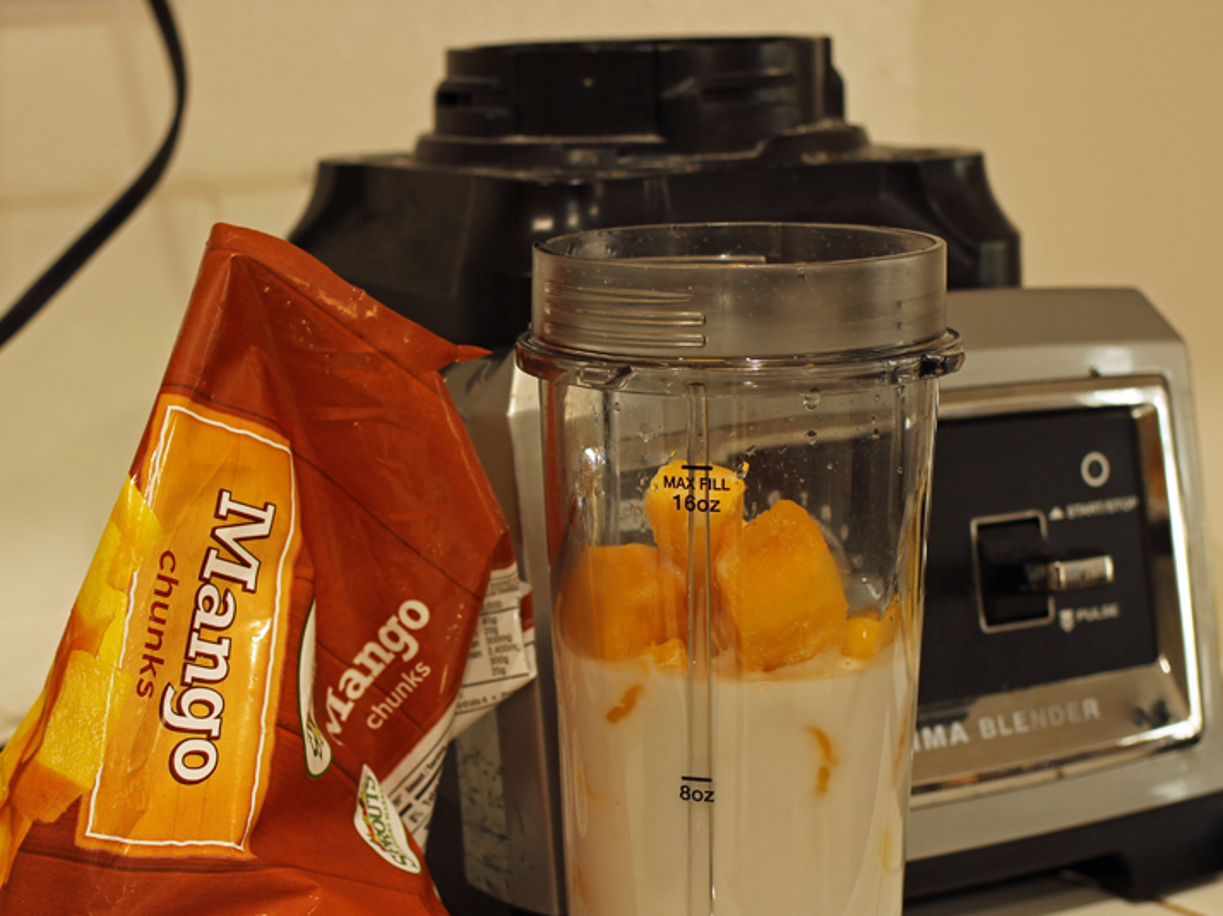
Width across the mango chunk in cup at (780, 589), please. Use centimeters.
2.7
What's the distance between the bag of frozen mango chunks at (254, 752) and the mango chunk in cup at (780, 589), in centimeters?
12.3
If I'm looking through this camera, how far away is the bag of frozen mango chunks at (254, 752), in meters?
0.619
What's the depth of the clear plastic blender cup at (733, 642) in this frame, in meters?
0.598
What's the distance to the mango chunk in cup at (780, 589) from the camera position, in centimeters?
59.3
